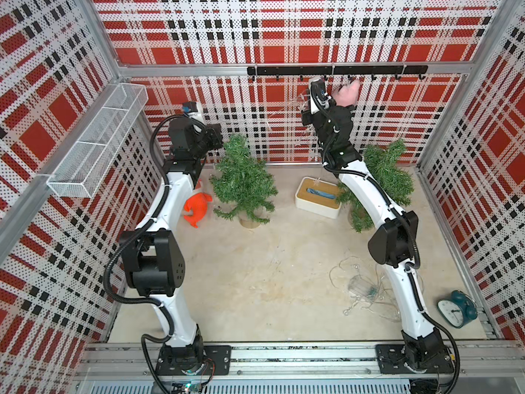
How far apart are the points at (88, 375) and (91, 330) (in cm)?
11.6
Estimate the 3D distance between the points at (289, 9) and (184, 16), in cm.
31.4
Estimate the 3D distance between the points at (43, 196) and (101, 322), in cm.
46.2
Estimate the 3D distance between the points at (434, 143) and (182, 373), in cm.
121.1
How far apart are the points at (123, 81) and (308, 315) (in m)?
0.977
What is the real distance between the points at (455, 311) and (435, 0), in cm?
89.3
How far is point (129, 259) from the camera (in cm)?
49.7
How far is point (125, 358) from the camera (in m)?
0.768
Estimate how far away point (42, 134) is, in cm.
66.0
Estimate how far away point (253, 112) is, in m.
1.074
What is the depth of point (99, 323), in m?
0.840
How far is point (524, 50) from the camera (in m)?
0.751
